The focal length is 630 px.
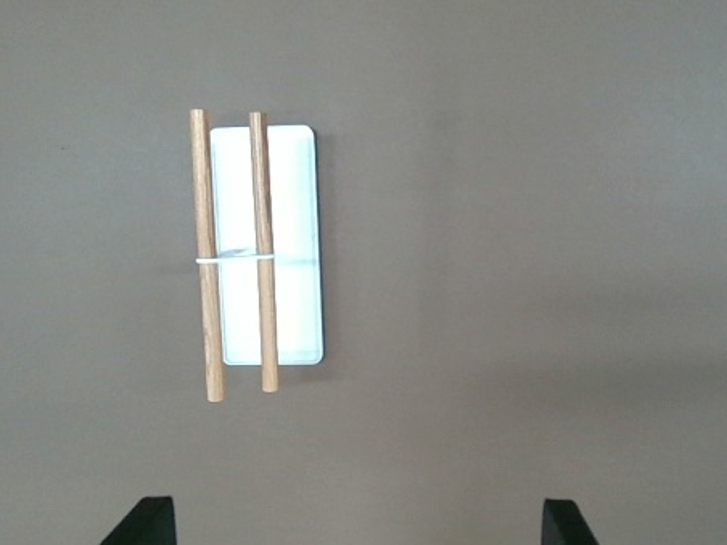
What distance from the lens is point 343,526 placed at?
0.66m

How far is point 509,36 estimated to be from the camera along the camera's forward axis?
0.61m

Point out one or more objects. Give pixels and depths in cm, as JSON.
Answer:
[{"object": "rack", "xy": [262, 249], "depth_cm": 57.9}]

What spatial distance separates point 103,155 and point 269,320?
0.833 feet

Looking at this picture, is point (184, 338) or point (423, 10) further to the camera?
point (184, 338)

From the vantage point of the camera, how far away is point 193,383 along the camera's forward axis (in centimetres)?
66.8

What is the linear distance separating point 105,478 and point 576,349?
1.723 ft

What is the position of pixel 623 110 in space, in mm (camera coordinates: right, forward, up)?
(255, 603, 159)

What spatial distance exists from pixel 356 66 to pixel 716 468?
554 millimetres

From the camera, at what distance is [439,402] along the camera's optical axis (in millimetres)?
643

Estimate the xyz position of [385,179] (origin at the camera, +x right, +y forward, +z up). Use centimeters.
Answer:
(2.2, 63.1, 9.3)

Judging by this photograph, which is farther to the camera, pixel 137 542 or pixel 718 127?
pixel 718 127

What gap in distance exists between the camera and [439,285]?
63.3cm

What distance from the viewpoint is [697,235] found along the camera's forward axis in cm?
60.4

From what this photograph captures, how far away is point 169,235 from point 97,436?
23.5 centimetres

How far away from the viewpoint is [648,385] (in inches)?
24.42

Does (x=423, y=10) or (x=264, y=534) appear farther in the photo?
(x=264, y=534)

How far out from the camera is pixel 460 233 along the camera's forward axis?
62.8 cm
